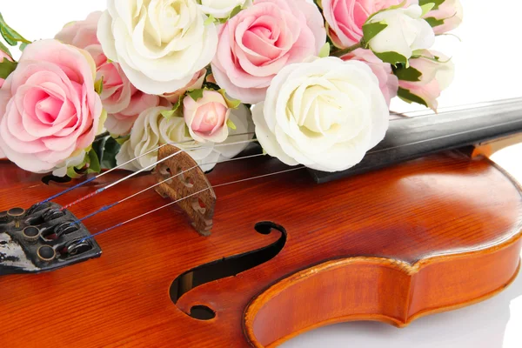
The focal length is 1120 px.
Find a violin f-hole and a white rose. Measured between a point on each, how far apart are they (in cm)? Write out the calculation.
Violin f-hole: at (226, 269), depth ~ 48.6 cm
White rose: at (323, 114), depth ~ 47.0 cm
Offset in the image plane ~ 7.8 cm
Depth offset = 48.6 - 47.0 = 1.6 cm
Straight-line distance = sqrt(offset in the image plane**2 + depth offset**2) = sqrt(7.8**2 + 1.6**2) = 8.0 cm
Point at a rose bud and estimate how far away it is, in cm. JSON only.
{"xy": [398, 34], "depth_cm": 46.6}
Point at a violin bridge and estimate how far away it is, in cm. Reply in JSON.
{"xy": [186, 187], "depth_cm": 49.1}
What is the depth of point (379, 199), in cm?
53.6
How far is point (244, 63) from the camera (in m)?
0.47
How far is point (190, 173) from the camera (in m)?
0.49
